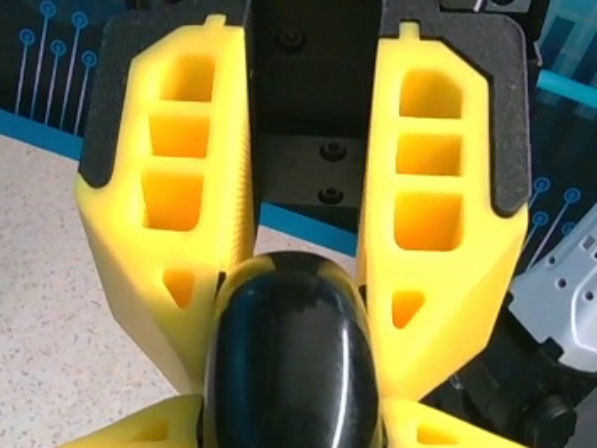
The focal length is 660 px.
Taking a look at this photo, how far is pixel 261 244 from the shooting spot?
26.80 inches

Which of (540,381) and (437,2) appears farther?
(540,381)

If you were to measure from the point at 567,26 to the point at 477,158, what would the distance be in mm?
616

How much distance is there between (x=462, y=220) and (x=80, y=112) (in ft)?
2.341

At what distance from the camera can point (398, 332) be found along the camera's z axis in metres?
0.095

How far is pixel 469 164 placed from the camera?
0.104 metres

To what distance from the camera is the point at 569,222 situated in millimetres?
745

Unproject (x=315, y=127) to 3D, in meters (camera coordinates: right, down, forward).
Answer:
(0.004, -0.023, 0.158)

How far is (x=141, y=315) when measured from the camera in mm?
101

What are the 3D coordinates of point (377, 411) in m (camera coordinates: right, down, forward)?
(0.009, 0.020, 0.072)

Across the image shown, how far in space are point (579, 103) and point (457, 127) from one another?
63.9 cm

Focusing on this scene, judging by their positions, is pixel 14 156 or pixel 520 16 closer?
pixel 520 16

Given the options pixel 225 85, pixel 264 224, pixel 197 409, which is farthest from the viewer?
pixel 264 224

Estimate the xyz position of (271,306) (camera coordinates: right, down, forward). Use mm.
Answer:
(-3, 9, 73)

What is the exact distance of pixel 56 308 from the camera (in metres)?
0.518

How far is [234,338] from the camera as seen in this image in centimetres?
7.2

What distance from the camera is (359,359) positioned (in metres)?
0.071

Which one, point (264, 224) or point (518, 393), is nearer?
point (518, 393)

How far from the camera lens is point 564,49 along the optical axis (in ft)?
2.145

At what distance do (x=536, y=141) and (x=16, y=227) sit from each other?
1.736ft

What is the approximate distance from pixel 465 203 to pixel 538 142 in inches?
25.62

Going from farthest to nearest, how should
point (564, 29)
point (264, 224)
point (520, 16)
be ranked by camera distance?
point (264, 224) > point (564, 29) > point (520, 16)
